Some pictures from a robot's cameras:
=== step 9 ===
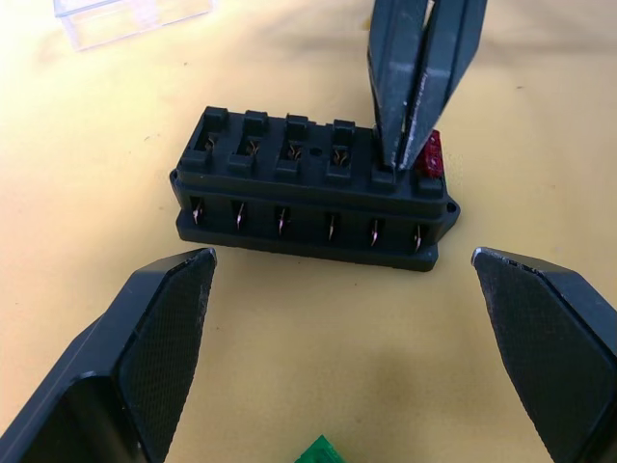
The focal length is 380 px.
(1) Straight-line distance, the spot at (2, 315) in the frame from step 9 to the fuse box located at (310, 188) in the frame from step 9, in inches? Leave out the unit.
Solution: 4.4
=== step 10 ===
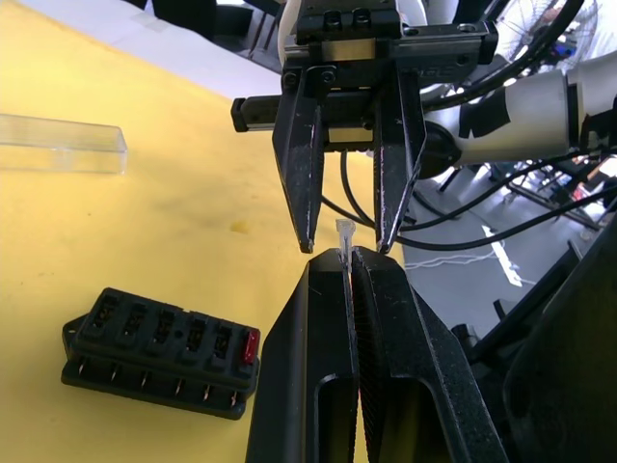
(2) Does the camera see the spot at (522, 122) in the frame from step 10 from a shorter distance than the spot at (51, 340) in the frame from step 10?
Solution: no
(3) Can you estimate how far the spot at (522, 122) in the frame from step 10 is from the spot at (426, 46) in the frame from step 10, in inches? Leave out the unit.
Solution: 7.1
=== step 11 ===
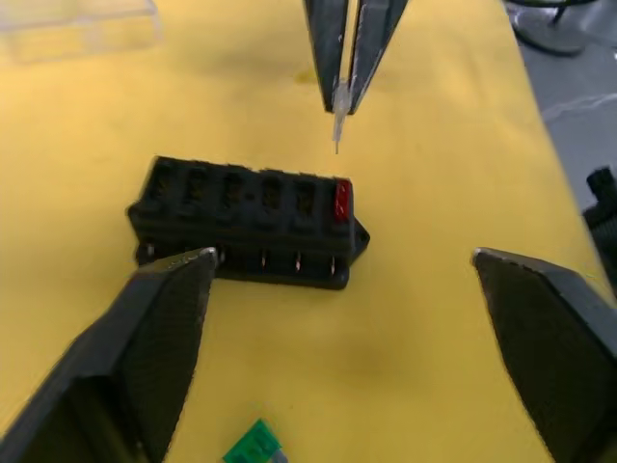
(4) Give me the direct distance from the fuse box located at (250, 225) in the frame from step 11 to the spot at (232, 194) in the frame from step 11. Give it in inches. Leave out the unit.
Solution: 0.7
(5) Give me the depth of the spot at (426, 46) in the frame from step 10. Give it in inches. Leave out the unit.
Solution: 5.7
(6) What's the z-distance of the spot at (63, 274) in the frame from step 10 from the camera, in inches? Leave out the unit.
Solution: 8.7
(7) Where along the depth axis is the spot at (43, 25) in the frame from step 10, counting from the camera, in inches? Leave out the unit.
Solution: 16.8
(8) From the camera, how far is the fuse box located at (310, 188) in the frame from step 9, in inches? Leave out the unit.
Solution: 4.6
